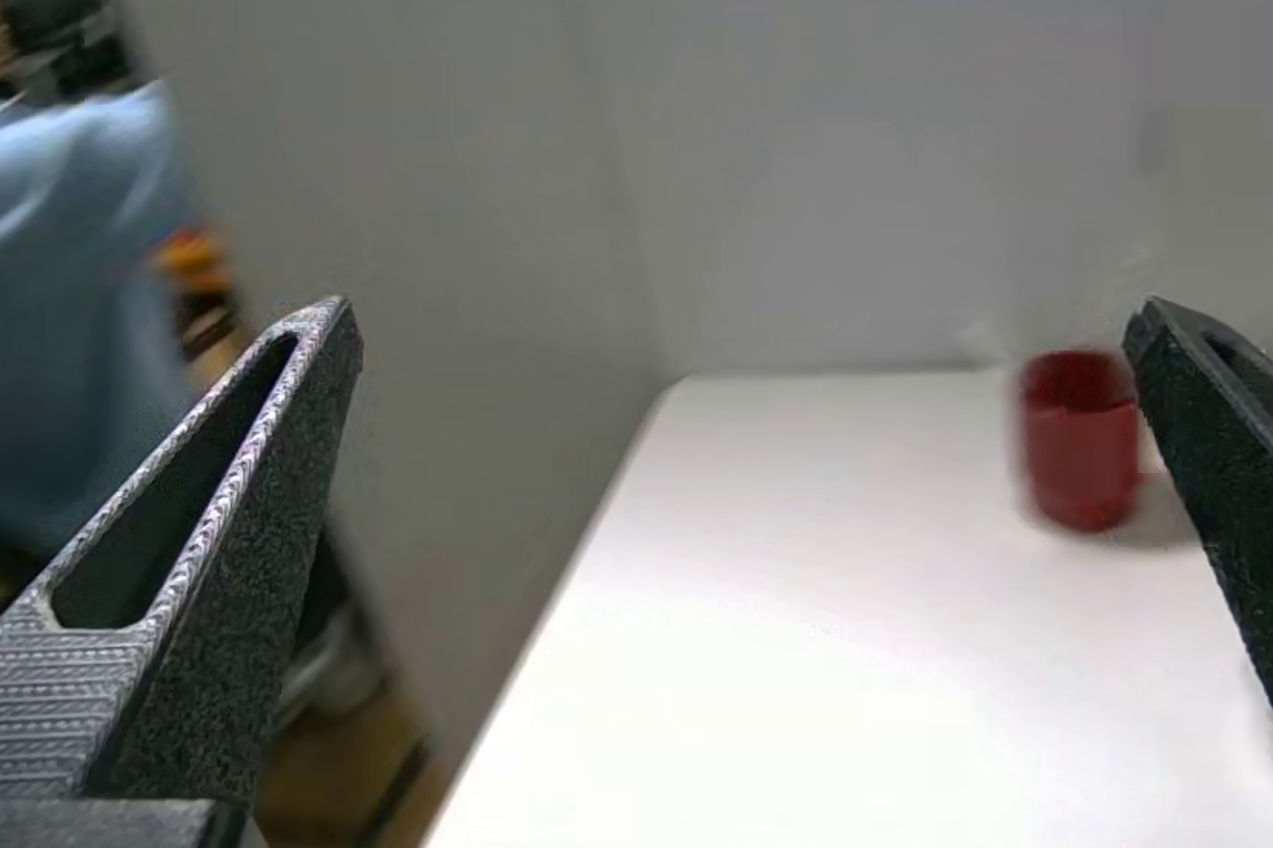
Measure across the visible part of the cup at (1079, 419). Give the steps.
Real span ≈ 11.2 cm
Opposite edges: (1076, 351), (1084, 534)
Span in pixels = sqrt((1084 - 1076)^2 + (534 - 351)^2) = 183 px
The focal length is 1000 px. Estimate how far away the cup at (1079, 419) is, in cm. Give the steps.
Depth = focal length * real span / span in pixels = 1000 * 11.2 / 183 = 61.2 cm
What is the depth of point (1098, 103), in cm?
68.2
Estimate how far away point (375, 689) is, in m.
1.698
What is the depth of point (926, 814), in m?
0.458
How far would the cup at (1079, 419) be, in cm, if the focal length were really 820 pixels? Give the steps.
Depth = focal length * real span / span in pixels = 820 * 11.2 / 183 = 50.2 cm
